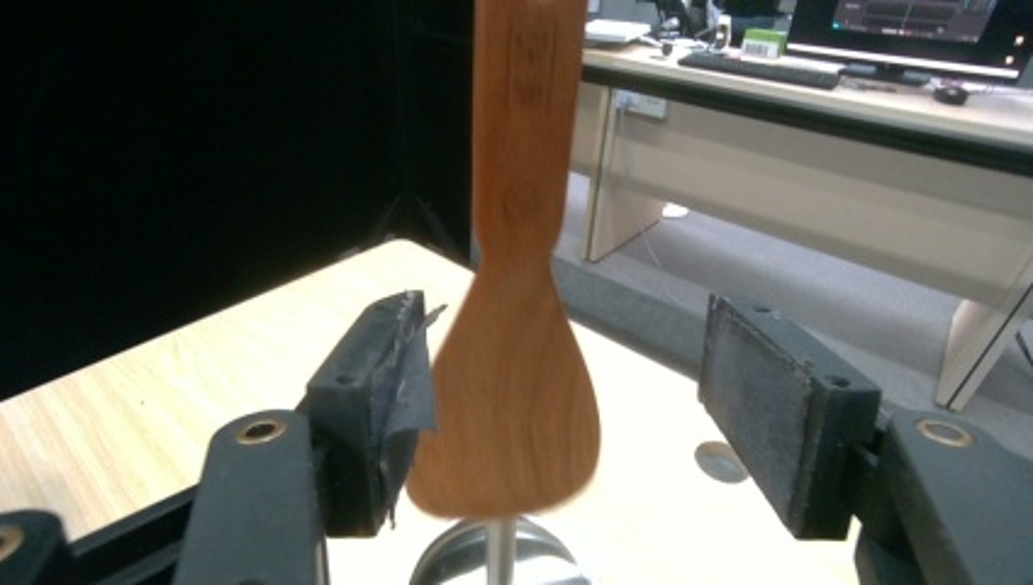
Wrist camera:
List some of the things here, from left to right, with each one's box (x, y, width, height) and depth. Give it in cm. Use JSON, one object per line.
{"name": "white desk", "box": [0, 241, 855, 344], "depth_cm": 45.8}
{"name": "white desk", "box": [575, 46, 458, 364], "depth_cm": 147.7}
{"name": "black keyboard", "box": [677, 51, 164, 39], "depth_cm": 177.5}
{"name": "black computer mouse", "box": [933, 85, 37, 20], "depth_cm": 156.3}

